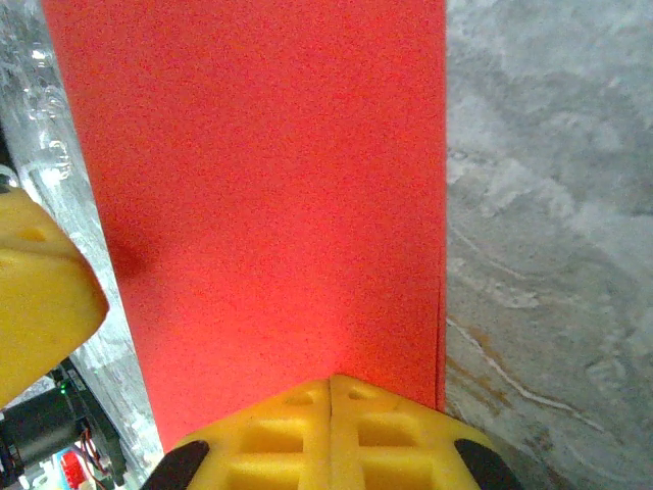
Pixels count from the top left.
**What's the along-axis gap between the gripper tips and the paper at x=266, y=184 (millimeters)?**
The paper at x=266, y=184 is 13 mm ahead.

**From the wrist camera view, is the paper at x=266, y=184 on the gripper's left side? Answer yes or no.**
Yes

**I'm the arm. In my wrist camera, how far is the paper at x=266, y=184 above or below where I'm pointing (millimeters)?**
Looks like 47 mm up.

